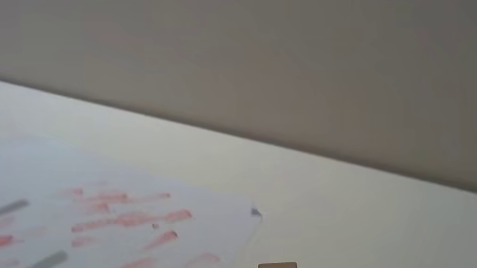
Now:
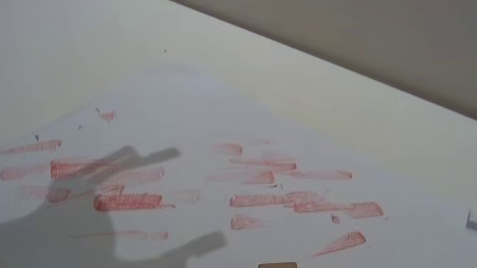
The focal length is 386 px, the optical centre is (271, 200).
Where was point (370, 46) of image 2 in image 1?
[184, 103]
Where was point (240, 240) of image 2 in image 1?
[80, 253]
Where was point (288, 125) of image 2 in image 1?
[121, 168]
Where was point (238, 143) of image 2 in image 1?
[79, 187]
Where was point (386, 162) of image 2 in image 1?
[196, 182]
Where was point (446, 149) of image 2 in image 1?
[241, 167]
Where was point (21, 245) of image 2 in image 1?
out of view
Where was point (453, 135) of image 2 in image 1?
[247, 157]
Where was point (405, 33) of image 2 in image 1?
[204, 91]
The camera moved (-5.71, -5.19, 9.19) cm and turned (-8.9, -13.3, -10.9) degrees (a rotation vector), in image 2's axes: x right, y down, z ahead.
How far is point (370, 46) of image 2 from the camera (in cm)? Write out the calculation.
Same point in image 1: (184, 103)
Lens distortion: small
Without the rotation = (184, 103) rotated by (8.9, 13.3, 10.9) degrees = (299, 32)
Parallax in x = 299 - 370 = -71 px
Pixels from centre = 299 - 271 = 28 px
Depth = (focal length * move right - pixels from centre * move ahead) / parallax = (386 * (-5.71) - 28 * 9.19) / (-71) = (-2204.06 - 257.32) / (-71) = -2461.38 / (-71) = 34.7 cm
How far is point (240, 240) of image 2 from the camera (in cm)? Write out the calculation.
Same point in image 1: (80, 253)
Lens distortion: small
Without the rotation = (80, 253) rotated by (8.9, 13.3, 10.9) degrees = (181, 165)
Parallax in y = 165 - 240 = -75 px
Pixels from centre = 165 - 200 = -35 px
Depth = (focal length * move down - pixels from centre * move ahead) / parallax = (386 * (-5.19) - (-35) * 9.19) / (-75) = (-2003.34 - (-321.65)) / (-75) = -1681.69 / (-75) = 22.4 cm
